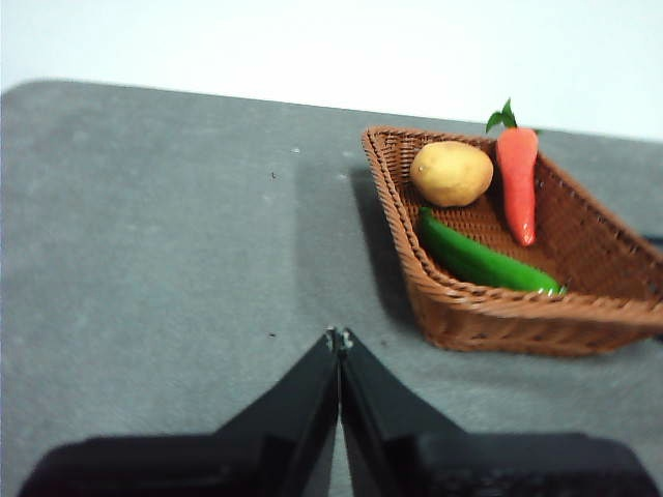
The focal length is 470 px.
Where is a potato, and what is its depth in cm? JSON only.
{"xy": [452, 172], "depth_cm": 42.7}
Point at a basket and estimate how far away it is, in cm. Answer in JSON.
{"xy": [465, 311], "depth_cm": 25.9}
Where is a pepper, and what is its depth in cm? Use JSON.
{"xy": [481, 259], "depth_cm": 34.2}
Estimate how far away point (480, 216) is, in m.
0.462
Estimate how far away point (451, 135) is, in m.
0.500
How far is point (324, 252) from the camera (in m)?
0.390
